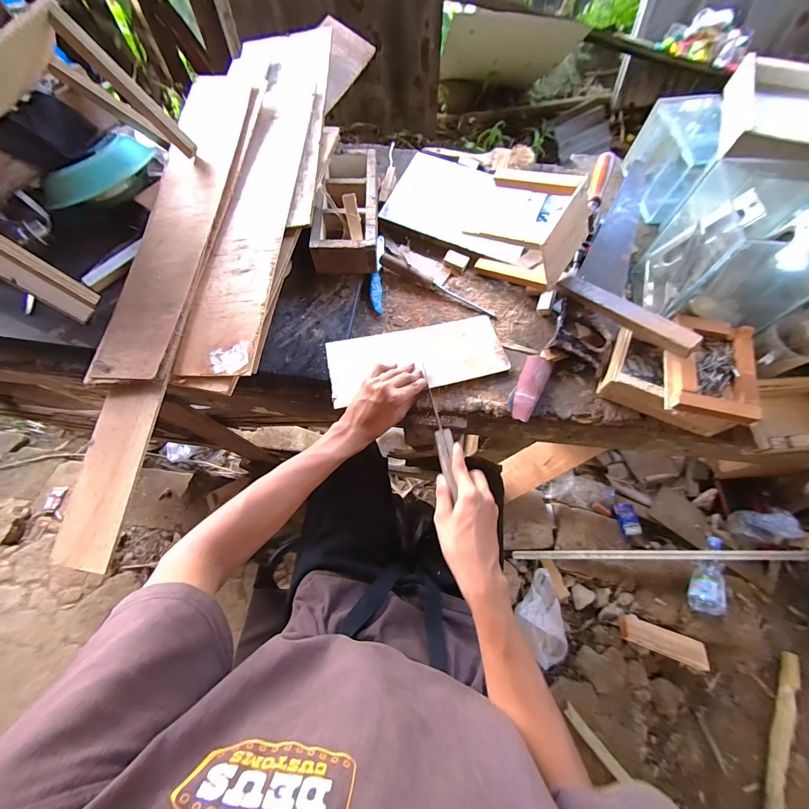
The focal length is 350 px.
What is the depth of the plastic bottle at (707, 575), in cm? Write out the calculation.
Edge pixels: (709, 535), (716, 617)
Actual size across the line of sight ≈ 24.4 cm
Size in pixels = √((716 − 709)² + (617 − 535)²) = 82 px
Distance from the camera = focal length × actual size ÷ size in pixels = 350 × 24.4 ÷ 82 = 104.1 cm
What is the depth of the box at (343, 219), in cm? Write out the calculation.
Edge pixels: (343, 150), (343, 274)
Actual size across the line of sight ≈ 22.1 cm
Size in pixels = 274 − 150 = 124 px
Distance from the camera = focal length × actual size ÷ size in pixels = 350 × 22.1 ÷ 124 = 62.4 cm
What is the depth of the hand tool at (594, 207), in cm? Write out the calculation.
Edge pixels: (607, 151), (573, 272)
Actual size across the line of sight ≈ 22.7 cm
Size in pixels = √((607 − 573)² + (272 − 151)²) = 126 px
Distance from the camera = focal length × actual size ÷ size in pixels = 350 × 22.7 ÷ 126 = 63.1 cm
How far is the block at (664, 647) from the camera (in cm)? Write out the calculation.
Edge pixels: (618, 622), (709, 661)
Actual size across the line of sight ≈ 28.1 cm
Size in pixels = √((709 − 618)² + (661 − 622)²) = 99 px
Distance from the camera = focal length × actual size ÷ size in pixels = 350 × 28.1 ÷ 99 = 99.3 cm
